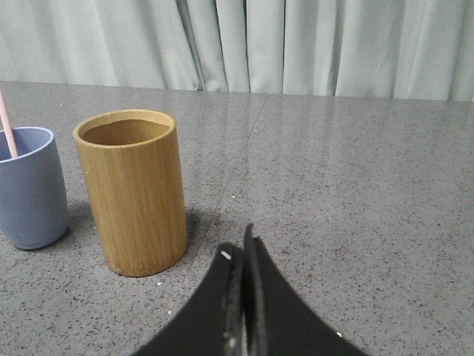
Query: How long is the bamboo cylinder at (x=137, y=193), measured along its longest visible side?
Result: 15.1 cm
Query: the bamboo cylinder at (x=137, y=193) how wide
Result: 7.8 cm
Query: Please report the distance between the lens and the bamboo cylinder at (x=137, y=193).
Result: 28.9 cm
